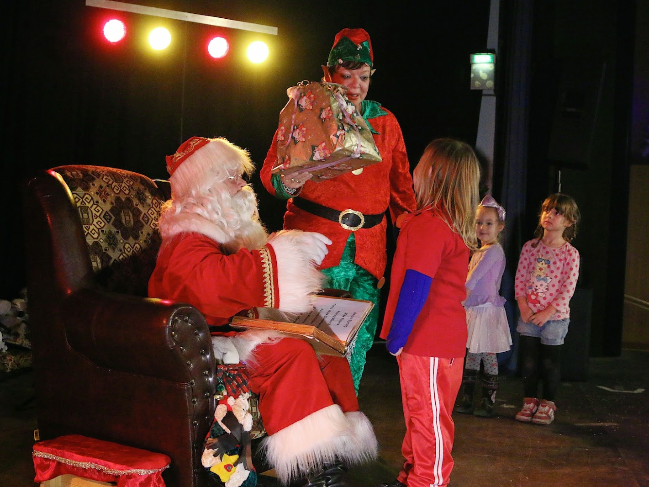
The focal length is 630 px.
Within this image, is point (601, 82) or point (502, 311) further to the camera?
point (601, 82)

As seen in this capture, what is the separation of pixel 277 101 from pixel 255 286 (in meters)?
2.97

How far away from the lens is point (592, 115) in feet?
14.6

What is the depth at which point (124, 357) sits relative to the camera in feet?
6.27

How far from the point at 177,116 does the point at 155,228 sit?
231cm

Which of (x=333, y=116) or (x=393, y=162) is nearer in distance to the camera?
(x=333, y=116)

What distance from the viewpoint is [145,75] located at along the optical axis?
4524 millimetres

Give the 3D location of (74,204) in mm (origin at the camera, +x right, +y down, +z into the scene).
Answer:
(-863, -133, 2164)

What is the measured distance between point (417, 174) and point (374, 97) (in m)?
2.57

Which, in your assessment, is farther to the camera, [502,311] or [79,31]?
[79,31]

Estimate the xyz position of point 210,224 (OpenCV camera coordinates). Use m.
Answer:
(-0.38, -0.06, 2.10)

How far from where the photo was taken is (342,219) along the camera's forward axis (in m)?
2.41

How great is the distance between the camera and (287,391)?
2004 mm

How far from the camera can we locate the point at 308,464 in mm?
1960

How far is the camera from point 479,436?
3.04 meters

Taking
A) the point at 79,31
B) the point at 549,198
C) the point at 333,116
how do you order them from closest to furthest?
the point at 333,116, the point at 549,198, the point at 79,31

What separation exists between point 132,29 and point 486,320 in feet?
10.0

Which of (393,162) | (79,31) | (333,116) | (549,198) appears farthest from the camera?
(79,31)

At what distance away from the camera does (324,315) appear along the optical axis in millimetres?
2125

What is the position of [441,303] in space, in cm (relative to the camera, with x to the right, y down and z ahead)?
(40, 20, 216)

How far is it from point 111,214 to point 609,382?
350 centimetres

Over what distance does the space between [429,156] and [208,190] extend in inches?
30.6

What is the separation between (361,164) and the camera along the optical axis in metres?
2.10
